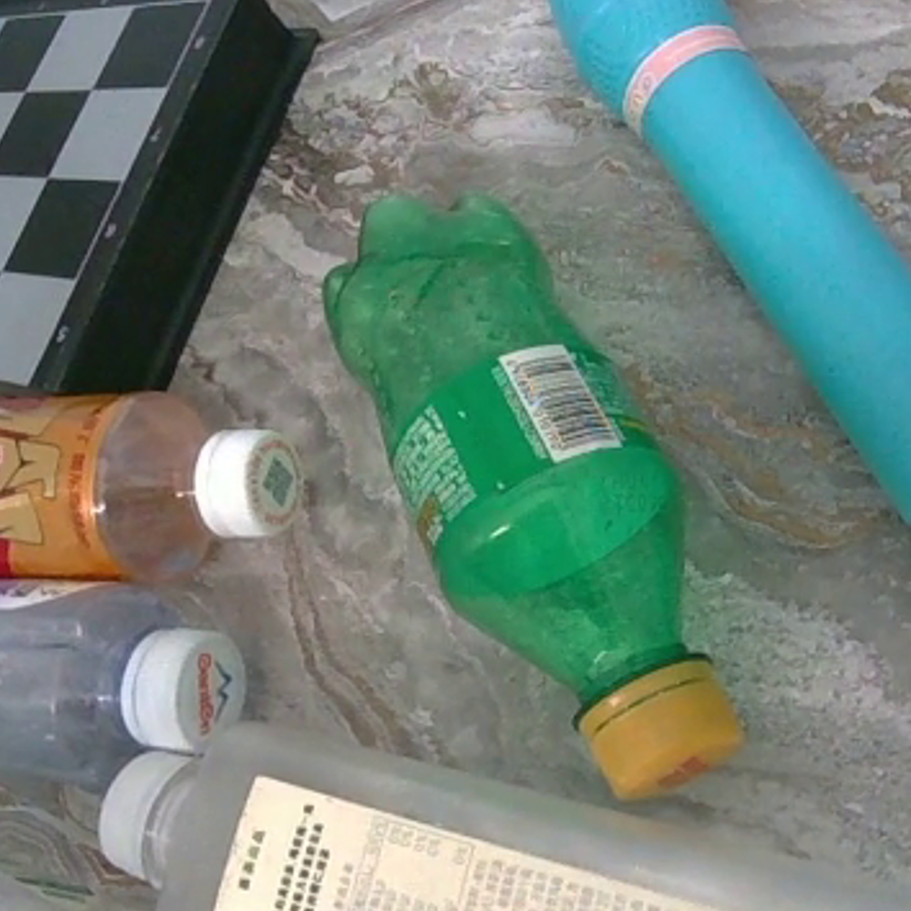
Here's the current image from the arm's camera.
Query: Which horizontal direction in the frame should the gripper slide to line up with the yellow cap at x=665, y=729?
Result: right
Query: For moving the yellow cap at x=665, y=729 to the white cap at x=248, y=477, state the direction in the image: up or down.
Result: up
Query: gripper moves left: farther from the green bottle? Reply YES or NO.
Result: YES.
